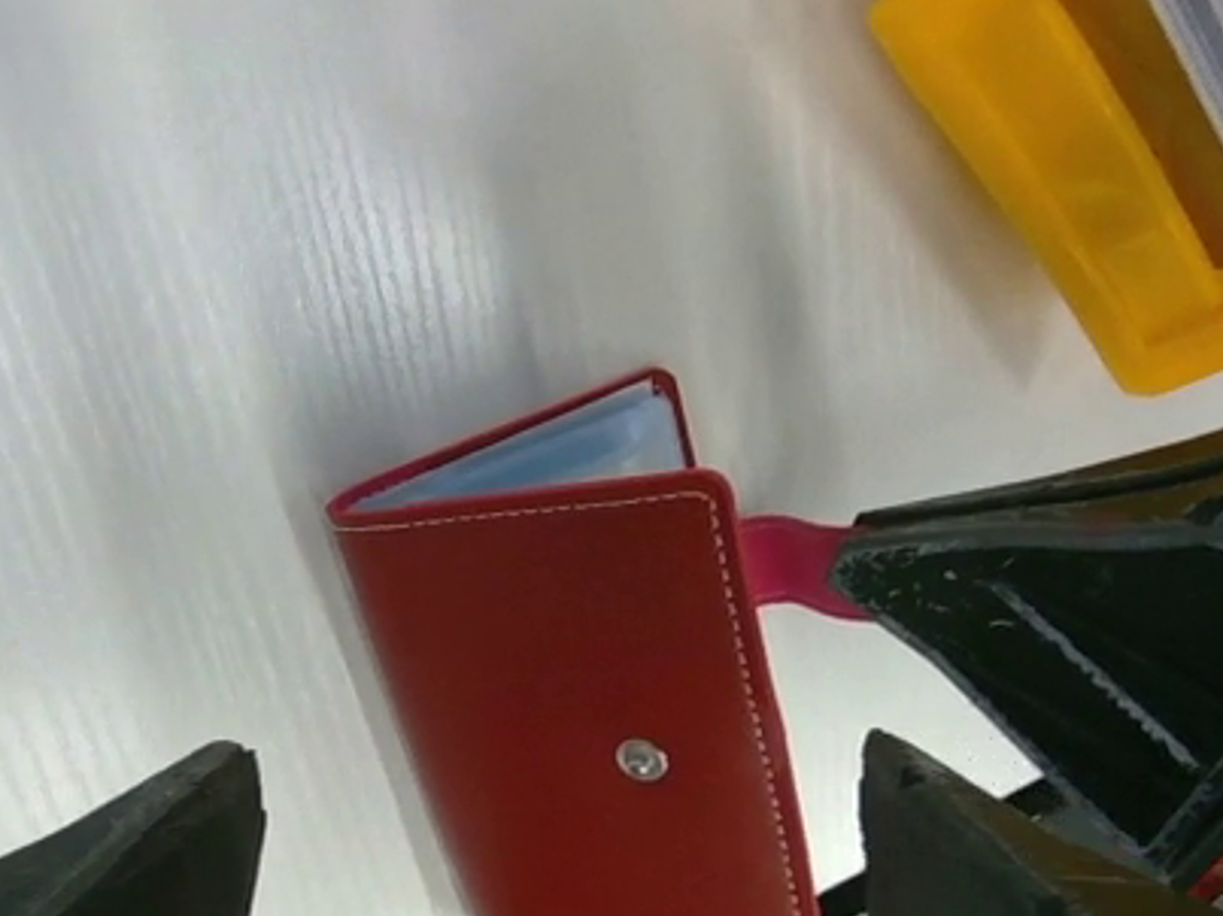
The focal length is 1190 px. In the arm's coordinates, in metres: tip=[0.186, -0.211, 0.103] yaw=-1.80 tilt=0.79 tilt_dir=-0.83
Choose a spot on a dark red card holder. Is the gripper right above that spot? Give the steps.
Dark red card holder: at (562, 632)
Spot straight below the gripper: (322, 619)
Gap right in the picture ≈ 0.028 m
Gap up in the picture ≈ 0.003 m
Picture right, in the arm's axes = (cos(yaw), sin(yaw)) = (cos(-1.80), sin(-1.80)) = (-0.227, -0.974)
Picture up, in the arm's axes = (-sin(yaw), cos(yaw)) = (0.974, -0.227)
Move = gap right × picture right + gap up × picture up = 0.028 × (-0.227, -0.974) + 0.003 × (0.974, -0.227) = (-0.003, -0.028) m
New position = tip + move = (0.186, -0.211) + (-0.003, -0.028) = (0.183, -0.239) m
Distance to move = √((-0.003)² + (-0.028)²) = 0.028 m
Lined up (within 0.02 m)? 0.028 ≥ 0.02, so no
